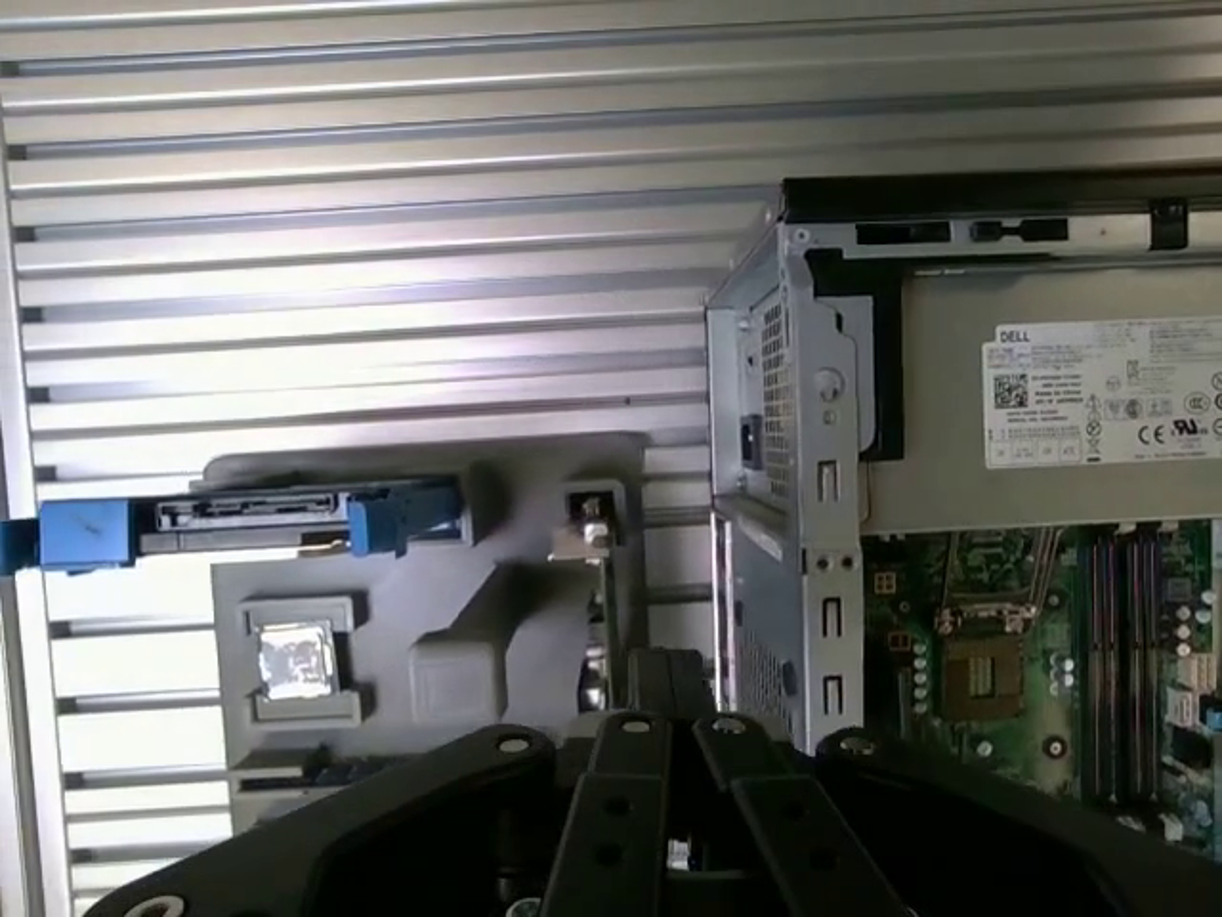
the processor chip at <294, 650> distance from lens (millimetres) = 363
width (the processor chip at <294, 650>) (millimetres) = 36
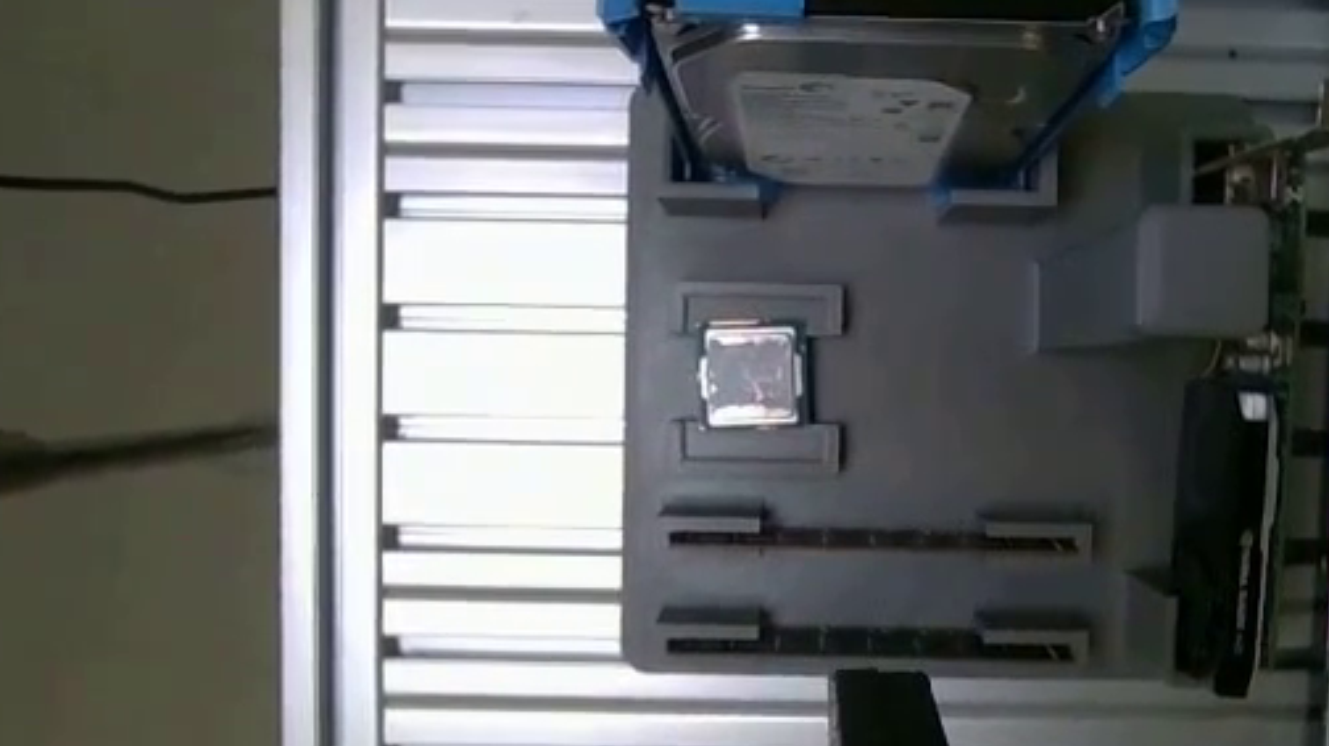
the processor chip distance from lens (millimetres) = 350
